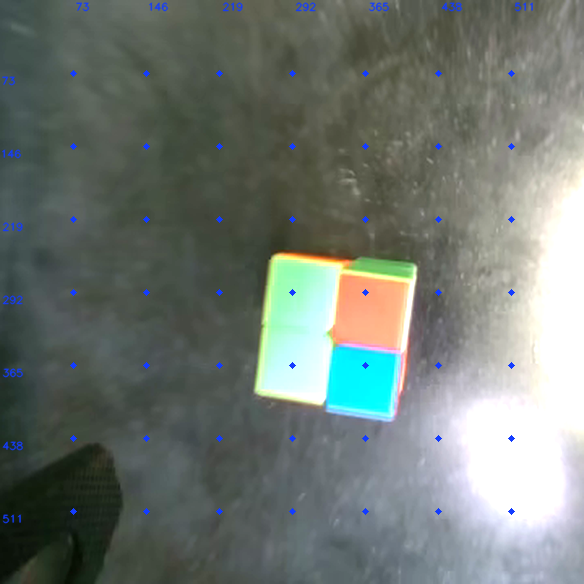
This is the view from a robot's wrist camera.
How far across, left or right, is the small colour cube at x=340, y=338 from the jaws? Around 13 millimeters left.
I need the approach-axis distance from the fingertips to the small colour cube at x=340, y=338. 88 millimeters more.
